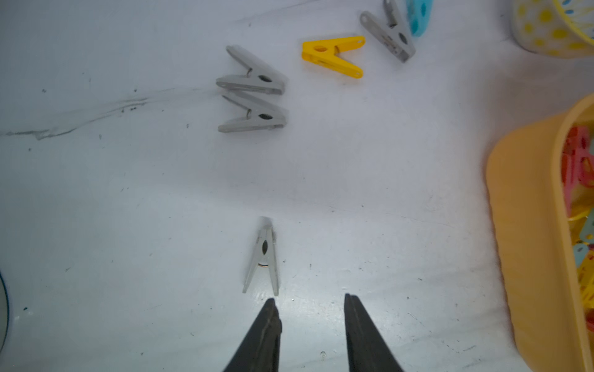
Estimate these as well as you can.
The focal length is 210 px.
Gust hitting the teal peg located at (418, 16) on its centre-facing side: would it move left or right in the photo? Right
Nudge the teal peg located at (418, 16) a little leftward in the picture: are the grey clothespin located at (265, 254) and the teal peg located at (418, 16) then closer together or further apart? Closer together
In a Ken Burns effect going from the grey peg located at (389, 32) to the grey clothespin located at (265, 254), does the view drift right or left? Left
